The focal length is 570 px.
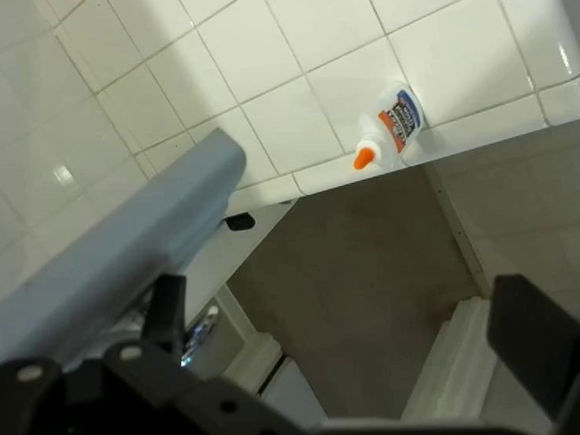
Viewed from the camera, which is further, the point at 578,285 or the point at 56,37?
the point at 578,285

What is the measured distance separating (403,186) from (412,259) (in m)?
0.296

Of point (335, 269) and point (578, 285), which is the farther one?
point (335, 269)

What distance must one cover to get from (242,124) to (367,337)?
70.14 inches

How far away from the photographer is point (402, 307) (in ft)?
7.269

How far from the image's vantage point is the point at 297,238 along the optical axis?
2.288 meters

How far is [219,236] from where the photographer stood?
101.3 cm

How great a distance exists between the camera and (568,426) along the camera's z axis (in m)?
0.091

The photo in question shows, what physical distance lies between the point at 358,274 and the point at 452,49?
1.681 meters

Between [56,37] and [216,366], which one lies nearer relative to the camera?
[56,37]

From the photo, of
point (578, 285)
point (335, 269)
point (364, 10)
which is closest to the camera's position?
point (364, 10)

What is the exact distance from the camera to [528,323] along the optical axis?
14.6 centimetres

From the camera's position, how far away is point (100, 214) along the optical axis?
2.808 feet

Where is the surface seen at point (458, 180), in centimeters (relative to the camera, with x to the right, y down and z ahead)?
(50.9, -11.2, 181.3)

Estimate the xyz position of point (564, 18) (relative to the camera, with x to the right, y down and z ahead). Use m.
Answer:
(0.246, -0.180, 0.550)

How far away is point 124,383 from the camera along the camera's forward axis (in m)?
0.104

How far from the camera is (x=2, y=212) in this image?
741 millimetres

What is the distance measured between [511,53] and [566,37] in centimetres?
4.6

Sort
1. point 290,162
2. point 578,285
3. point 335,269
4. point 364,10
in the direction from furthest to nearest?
point 335,269 > point 578,285 > point 290,162 > point 364,10

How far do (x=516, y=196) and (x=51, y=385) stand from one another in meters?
1.797

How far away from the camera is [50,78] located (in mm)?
830

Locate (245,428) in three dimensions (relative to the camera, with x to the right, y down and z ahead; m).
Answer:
(-0.007, 0.032, 0.087)

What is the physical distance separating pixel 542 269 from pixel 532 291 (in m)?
1.842
